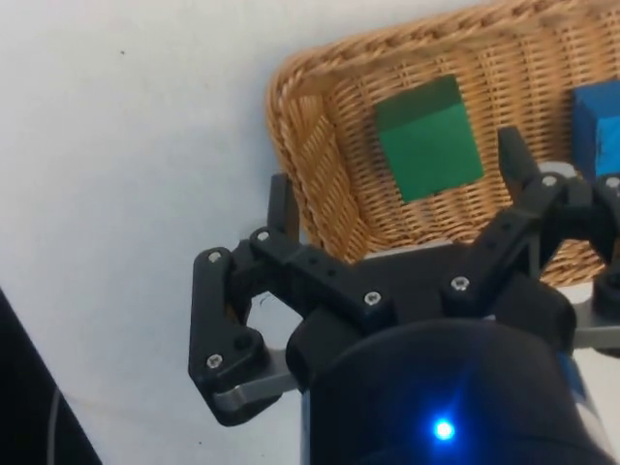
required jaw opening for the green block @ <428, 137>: 4.9 cm
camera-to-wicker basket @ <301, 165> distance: 35.3 cm
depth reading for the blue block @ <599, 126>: 32.7 cm
